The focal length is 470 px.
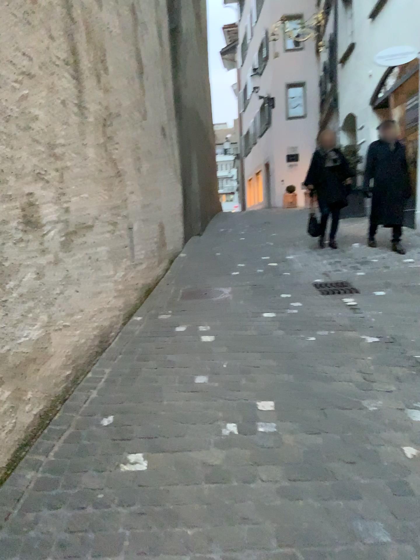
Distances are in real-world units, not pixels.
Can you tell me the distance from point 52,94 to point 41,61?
0.17 metres

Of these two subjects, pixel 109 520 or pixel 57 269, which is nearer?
pixel 109 520

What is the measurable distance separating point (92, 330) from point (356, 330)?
191 cm

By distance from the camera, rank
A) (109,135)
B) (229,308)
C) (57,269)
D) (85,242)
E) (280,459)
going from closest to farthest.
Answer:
(280,459), (57,269), (85,242), (109,135), (229,308)

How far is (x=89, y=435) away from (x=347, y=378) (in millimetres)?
1461

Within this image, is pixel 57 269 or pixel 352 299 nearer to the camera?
pixel 57 269

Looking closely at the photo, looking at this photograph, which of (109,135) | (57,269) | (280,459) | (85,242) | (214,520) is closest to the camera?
(214,520)

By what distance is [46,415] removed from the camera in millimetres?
2252

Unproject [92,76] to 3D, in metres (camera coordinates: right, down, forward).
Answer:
(-0.83, -1.40, 3.30)

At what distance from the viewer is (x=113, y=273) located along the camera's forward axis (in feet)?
11.7

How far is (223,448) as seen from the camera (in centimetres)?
204

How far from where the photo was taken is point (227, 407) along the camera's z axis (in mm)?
2404

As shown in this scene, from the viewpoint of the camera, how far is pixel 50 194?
8.06 feet

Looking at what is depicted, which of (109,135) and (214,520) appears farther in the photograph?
(109,135)

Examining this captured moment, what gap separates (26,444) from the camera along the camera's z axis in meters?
2.07

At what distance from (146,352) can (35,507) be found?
4.92ft

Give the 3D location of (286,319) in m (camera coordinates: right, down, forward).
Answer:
(0.63, 0.37, 3.76)

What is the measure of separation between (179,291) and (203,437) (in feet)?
9.00

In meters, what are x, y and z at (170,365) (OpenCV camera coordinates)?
(-0.24, 0.58, 2.94)

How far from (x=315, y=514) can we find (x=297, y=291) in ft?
9.93

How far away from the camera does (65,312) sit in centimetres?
259

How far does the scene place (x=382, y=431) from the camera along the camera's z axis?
85.0 inches

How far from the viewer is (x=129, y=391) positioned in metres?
2.59
